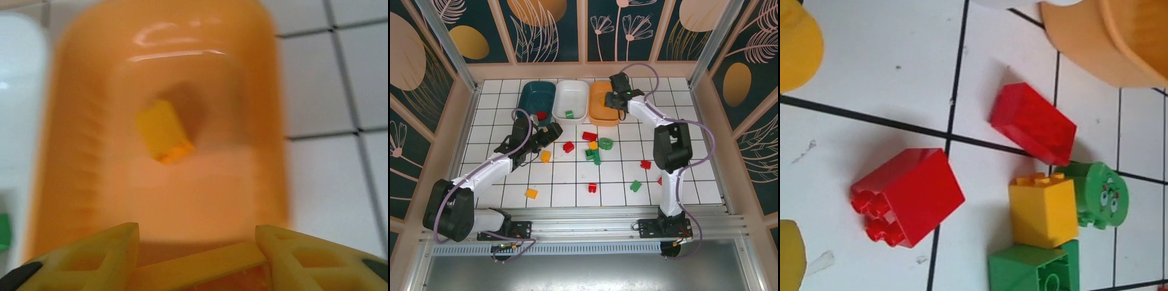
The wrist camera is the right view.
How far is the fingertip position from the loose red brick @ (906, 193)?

about 4.4 inches

